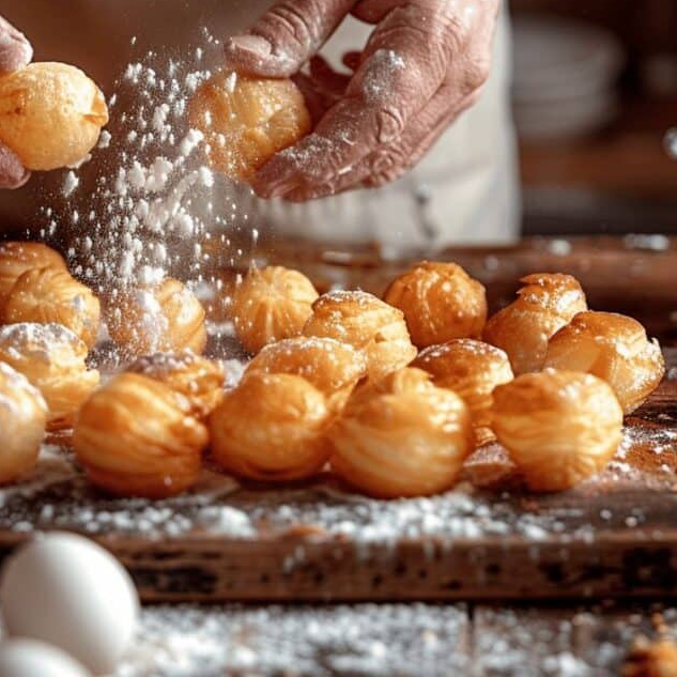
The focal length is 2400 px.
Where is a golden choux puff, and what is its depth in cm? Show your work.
Location: (401, 436)
Endpoints: (331, 452), (470, 421)
Size in pixels = sqrt((470 - 331)^2 + (452 - 421)^2) = 142 px
Actual size: about 5.1 cm
Depth = focal length * actual size / size in pixels = 2400 * 5.1 / 142 = 86.2 cm
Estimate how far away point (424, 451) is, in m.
0.858
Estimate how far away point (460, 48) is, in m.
1.055
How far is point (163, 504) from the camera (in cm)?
86.4
